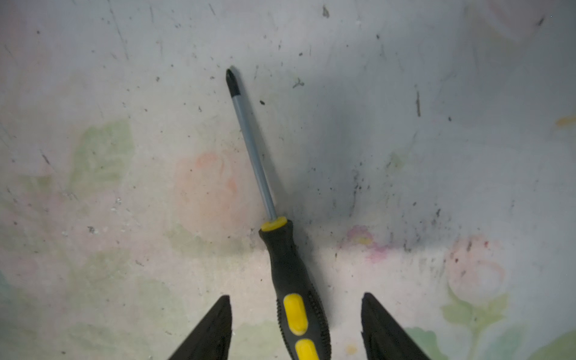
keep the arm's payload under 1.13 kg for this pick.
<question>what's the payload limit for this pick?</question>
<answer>1.13 kg</answer>
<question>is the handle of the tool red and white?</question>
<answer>no, it's black and yellow</answer>
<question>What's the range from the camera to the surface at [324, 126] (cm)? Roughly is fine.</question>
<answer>11 cm</answer>
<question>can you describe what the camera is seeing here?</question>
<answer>a single screwdriver lies on a pale, worn surface with faded flowers and dark specks and scuffs. two dark gripper fingers reach in from the bottom edge, on either side of the handle.</answer>
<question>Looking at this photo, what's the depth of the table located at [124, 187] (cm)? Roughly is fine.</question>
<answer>12 cm</answer>
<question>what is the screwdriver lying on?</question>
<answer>a worn, pale surface with faded flowers</answer>
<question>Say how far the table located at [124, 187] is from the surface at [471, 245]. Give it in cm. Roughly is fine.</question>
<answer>20 cm</answer>
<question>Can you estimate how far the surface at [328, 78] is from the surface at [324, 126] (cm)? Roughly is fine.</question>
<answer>2 cm</answer>
